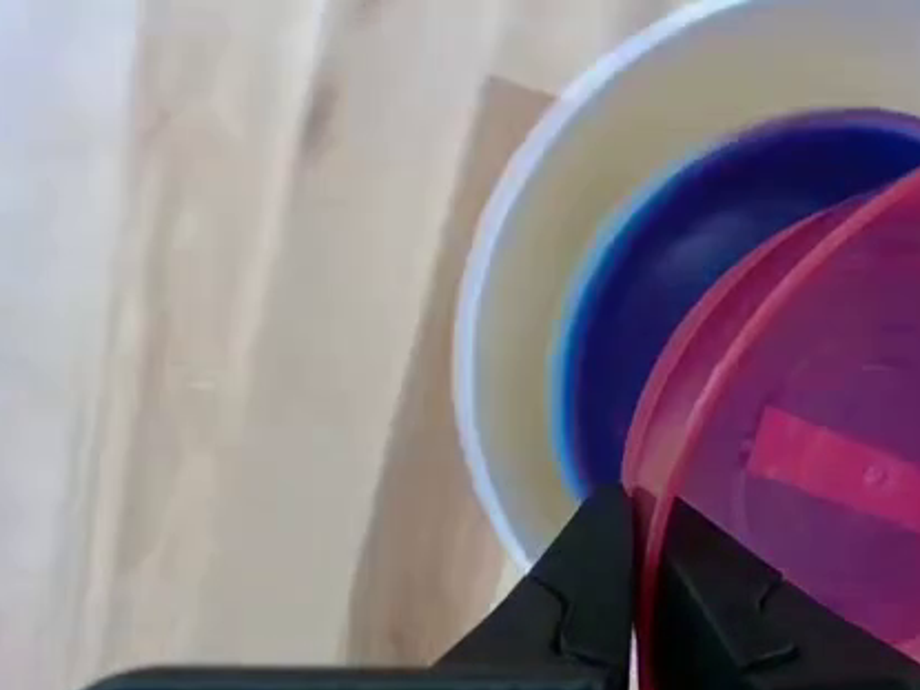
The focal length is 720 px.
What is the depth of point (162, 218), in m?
0.198
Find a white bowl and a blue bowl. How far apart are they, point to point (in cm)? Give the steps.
White bowl: at (734, 63), depth ≈ 15.3 cm
Blue bowl: at (814, 158), depth ≈ 16.4 cm
Difference across the image ≈ 2.7 cm
Depth difference = 16.4 - 15.3 = 1.1 cm
Total distance = √(difference across the image² + depth difference²) = √(2.7² + 1.1²) = 2.9 cm
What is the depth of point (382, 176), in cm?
20.2
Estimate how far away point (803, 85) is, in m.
0.158
